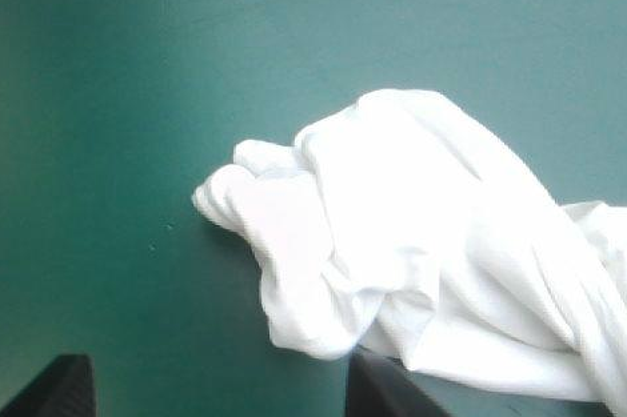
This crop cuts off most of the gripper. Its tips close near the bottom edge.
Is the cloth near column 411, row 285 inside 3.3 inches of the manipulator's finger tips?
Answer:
No.
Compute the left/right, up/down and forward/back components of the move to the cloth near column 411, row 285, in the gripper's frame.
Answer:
3.2 inches right; 1.9 inches down; 5.8 inches forward.
